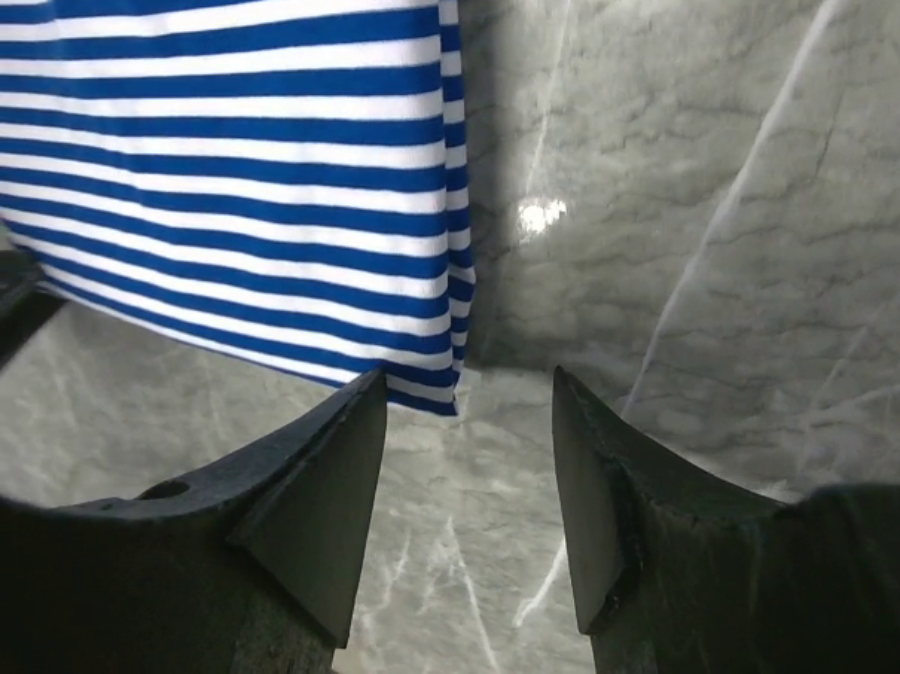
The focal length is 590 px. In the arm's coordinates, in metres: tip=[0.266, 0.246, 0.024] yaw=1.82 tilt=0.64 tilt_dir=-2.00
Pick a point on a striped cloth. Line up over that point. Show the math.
Striped cloth: pixel (232, 137)
Where the gripper would land: (467, 386)
Gap right in the picture: about -0.058 m
Gap up in the picture: about 0.059 m
Picture right, in the arm's axes = (cos(yaw), sin(yaw)) = (cos(1.82), sin(1.82)) = (-0.247, 0.969)
Picture up, in the arm's axes = (-sin(yaw), cos(yaw)) = (-0.969, -0.247)
Move = gap right * picture right + gap up * picture up = -0.058 * (-0.247, 0.969) + 0.059 * (-0.969, -0.247) = (-0.043, -0.071) m
Goal = tip + move = (0.266, 0.246) + (-0.043, -0.071) = (0.223, 0.175) m
Length of the move = sqrt((-0.043)^2 + (-0.071)^2) = 0.083 m
Lined up to begin with (within 0.02 m)? 0.083 >= 0.02, so no
